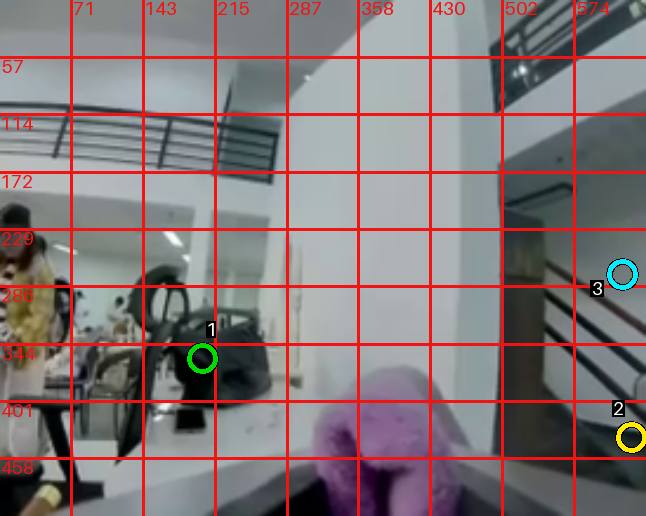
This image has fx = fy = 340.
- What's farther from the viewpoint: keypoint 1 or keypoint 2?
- keypoint 2
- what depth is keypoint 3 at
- 230.2 centimeters
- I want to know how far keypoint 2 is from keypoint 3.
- 145.3 centimeters
